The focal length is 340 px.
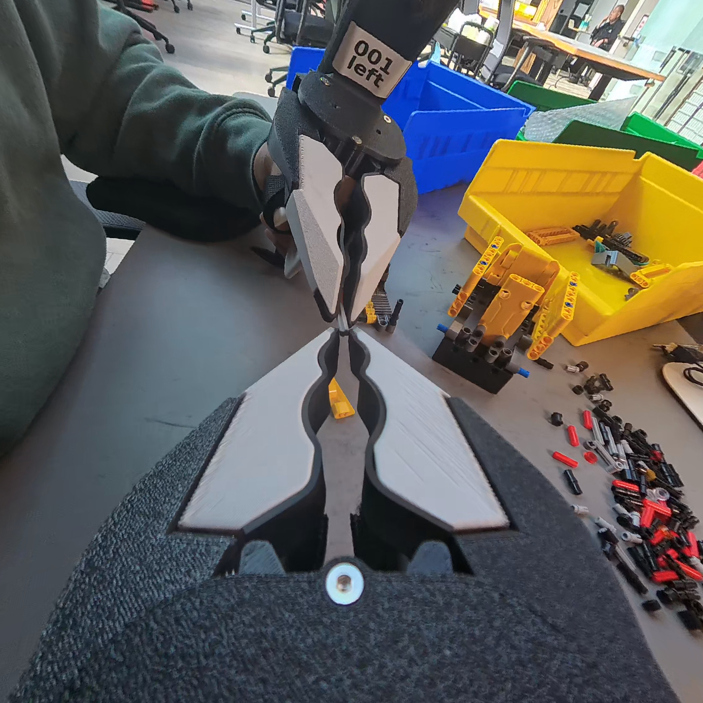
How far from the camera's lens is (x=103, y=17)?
0.928 feet

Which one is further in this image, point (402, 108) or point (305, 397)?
point (402, 108)

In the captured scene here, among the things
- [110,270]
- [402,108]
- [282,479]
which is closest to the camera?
[282,479]

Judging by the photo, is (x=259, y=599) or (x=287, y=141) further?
(x=287, y=141)

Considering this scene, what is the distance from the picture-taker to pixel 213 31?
3.611 metres

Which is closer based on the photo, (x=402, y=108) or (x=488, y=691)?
(x=488, y=691)

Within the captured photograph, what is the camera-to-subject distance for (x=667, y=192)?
452 mm

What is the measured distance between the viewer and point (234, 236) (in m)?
0.324

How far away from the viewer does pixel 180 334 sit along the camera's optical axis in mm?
239

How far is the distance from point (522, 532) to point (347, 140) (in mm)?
207

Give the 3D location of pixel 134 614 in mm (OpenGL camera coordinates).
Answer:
(-33, -40, -49)

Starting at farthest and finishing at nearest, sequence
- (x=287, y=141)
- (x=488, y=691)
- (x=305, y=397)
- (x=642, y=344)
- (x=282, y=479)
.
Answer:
(x=642, y=344), (x=287, y=141), (x=305, y=397), (x=282, y=479), (x=488, y=691)

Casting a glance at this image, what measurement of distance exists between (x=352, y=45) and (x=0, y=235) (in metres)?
0.211

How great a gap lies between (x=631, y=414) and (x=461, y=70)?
3088 millimetres

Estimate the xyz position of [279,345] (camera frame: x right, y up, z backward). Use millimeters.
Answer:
(-54, 3, -251)

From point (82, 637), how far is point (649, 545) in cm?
27.8

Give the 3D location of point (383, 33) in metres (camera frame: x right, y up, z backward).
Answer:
(0.017, 0.167, -0.186)

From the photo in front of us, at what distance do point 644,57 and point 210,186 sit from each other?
6.487m

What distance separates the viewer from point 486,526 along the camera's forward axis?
0.205ft

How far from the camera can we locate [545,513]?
0.213 ft

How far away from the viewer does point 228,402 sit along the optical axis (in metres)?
0.093

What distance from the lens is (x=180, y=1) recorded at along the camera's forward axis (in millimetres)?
3964

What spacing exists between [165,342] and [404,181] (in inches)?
7.44
